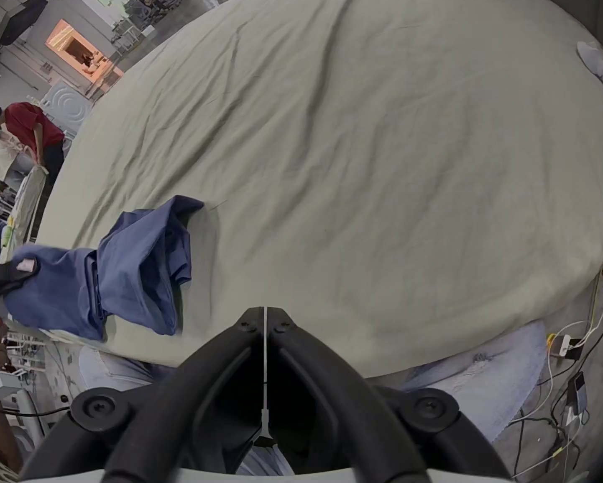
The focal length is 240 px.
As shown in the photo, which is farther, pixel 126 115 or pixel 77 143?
pixel 77 143

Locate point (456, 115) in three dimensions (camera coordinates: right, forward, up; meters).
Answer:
(0.163, 0.188, 0.118)

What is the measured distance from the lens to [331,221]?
0.663 feet

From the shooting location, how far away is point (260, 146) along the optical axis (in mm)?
251

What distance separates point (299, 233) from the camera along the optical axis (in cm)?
20.8

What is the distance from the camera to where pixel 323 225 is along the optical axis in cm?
20.4

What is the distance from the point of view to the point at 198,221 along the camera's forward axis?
251 mm

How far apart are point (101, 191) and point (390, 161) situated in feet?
1.690

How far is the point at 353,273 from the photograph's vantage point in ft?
0.608

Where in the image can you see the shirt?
(123, 272)

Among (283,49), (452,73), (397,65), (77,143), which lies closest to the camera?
(452,73)

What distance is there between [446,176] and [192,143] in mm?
320

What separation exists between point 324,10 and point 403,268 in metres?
0.477

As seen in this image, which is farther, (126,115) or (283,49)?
(126,115)

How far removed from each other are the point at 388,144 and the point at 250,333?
200 mm

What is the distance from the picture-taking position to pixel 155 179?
0.304 meters

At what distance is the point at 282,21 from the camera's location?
343 millimetres

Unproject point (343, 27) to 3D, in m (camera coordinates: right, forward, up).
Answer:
(0.084, 0.276, 0.335)
